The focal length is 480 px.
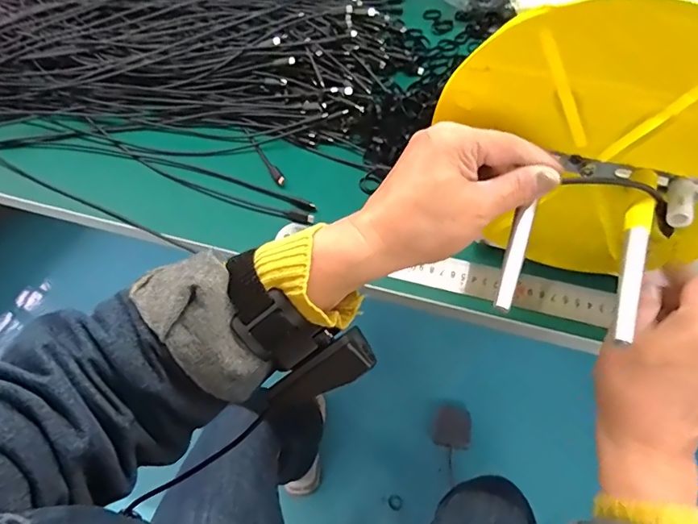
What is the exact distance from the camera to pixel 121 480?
10.38 inches

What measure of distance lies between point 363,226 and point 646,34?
16.5 centimetres

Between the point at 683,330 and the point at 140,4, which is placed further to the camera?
the point at 140,4

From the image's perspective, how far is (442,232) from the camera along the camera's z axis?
0.814 ft

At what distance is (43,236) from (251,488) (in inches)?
60.28

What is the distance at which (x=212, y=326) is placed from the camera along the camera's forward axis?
0.254m

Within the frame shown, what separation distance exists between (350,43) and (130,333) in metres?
0.508

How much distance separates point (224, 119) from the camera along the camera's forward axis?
623mm

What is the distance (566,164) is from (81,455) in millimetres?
313

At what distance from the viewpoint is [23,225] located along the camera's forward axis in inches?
64.92

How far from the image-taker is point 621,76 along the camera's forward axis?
24.9 centimetres

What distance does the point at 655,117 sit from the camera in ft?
0.839

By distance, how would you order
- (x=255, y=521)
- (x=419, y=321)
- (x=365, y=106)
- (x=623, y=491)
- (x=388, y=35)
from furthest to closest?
(x=419, y=321), (x=388, y=35), (x=365, y=106), (x=255, y=521), (x=623, y=491)

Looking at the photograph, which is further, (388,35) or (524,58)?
(388,35)

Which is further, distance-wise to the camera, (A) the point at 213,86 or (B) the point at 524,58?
(A) the point at 213,86

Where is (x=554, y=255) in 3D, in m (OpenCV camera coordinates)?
(0.154, -0.005, 0.360)

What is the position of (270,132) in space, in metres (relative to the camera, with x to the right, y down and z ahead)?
(-0.097, -0.159, 0.589)

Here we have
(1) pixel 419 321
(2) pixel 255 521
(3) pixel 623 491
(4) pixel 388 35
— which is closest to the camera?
(3) pixel 623 491

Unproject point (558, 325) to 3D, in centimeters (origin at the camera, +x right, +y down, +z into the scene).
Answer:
(18.4, 5.6, 42.1)

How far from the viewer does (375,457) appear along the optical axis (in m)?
1.129

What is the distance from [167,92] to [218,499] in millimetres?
511

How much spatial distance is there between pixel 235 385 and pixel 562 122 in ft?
0.802

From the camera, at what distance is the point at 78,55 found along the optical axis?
0.693 meters
